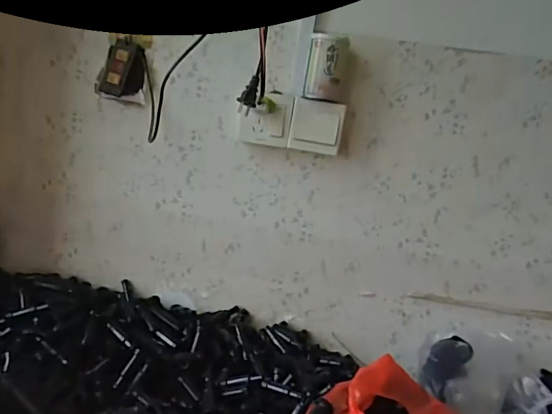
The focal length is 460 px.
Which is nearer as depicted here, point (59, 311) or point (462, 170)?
point (59, 311)

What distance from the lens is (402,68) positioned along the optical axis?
0.790 meters

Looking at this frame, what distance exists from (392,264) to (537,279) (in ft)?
0.861

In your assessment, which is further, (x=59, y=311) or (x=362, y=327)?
(x=362, y=327)

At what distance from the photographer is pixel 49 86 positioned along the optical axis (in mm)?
806

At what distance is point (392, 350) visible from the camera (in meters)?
0.865

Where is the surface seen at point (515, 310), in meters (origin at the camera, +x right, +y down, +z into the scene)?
(0.433, 0.188, 0.851)

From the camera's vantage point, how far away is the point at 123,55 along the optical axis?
0.781 m

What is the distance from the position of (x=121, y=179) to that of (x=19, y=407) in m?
0.438

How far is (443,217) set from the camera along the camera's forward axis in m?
0.821

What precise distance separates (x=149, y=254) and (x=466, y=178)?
587 millimetres

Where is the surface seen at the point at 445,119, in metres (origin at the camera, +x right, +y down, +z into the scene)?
(0.294, -0.152, 0.810)

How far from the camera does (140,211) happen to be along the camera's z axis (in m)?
0.846

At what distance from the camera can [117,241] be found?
2.809 feet

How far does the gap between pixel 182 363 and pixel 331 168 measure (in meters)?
0.414

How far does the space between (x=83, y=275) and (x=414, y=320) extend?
63.0cm

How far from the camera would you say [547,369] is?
0.861m

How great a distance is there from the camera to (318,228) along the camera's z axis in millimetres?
836

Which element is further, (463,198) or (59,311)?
(463,198)

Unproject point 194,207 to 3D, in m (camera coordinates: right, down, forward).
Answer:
(-0.151, 0.002, 0.841)

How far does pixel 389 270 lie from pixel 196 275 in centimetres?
35.8
